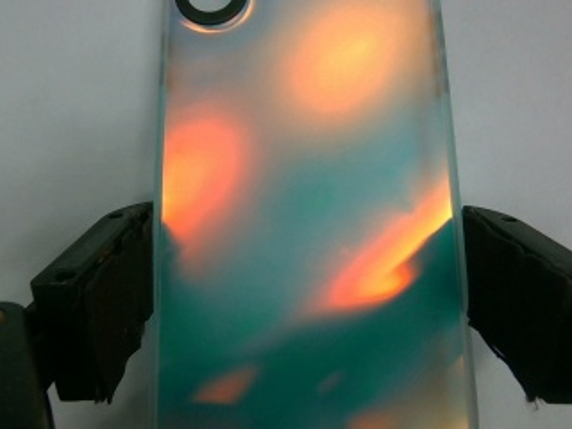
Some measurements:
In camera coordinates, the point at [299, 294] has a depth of 89 millimetres.
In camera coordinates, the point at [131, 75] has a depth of 108 millimetres.
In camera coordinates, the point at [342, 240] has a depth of 91 millimetres.
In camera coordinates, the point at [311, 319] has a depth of 88 millimetres.
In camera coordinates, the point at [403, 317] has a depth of 89 millimetres.
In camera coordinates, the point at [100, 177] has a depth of 103 millimetres.
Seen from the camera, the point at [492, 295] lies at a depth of 81 millimetres.
